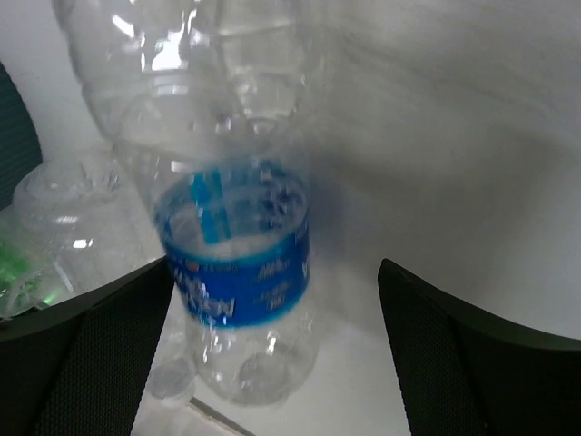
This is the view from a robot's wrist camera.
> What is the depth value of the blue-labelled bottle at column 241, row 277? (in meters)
approximately 0.110 m
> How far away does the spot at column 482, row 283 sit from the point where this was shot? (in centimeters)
approximately 14.7 cm
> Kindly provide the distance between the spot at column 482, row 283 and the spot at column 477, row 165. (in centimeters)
approximately 5.4 cm
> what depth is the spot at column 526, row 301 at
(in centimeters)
approximately 14.3 cm
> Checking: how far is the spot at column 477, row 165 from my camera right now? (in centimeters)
approximately 12.1 cm
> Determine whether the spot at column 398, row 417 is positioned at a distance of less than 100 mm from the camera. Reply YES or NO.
NO
